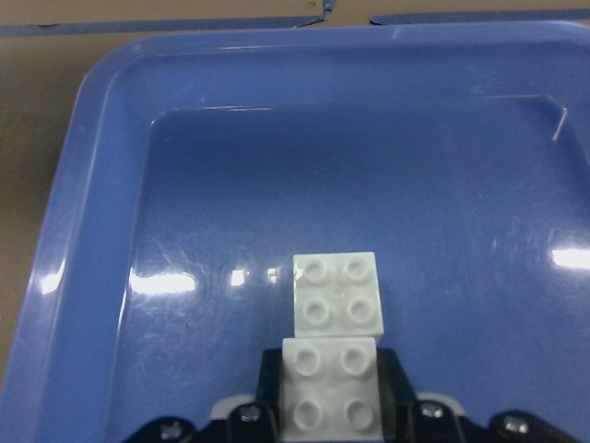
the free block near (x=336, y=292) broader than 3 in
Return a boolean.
false
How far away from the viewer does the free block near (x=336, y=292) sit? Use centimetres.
16.0 cm
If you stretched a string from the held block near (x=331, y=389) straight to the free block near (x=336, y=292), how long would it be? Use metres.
0.035 m
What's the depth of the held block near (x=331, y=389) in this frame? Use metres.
0.141 m
